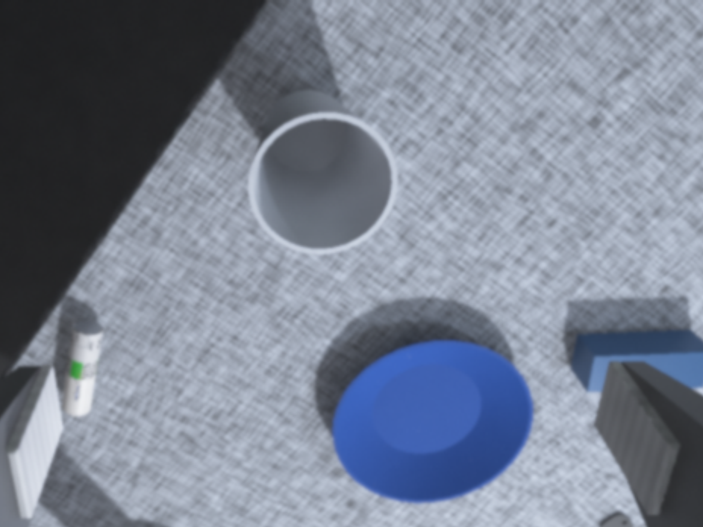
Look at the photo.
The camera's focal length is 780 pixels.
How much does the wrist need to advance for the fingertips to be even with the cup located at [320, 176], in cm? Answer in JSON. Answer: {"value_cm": 37.2}
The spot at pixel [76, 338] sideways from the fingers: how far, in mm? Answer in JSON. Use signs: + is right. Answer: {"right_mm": -137}
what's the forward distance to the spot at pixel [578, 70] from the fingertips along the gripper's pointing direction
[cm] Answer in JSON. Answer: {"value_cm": 39.2}
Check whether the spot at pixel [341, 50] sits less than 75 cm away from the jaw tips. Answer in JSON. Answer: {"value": true}
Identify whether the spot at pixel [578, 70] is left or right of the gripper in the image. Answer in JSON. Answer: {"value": "right"}
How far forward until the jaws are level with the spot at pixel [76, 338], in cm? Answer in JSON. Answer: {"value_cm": 35.8}
